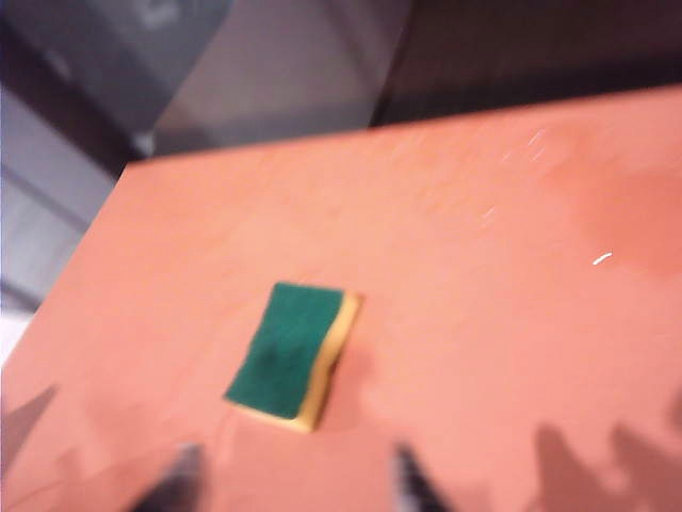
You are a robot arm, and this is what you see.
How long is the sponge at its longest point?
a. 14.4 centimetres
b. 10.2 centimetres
b. 10.2 centimetres
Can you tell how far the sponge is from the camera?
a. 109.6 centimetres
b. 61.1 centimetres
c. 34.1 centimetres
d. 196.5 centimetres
c. 34.1 centimetres
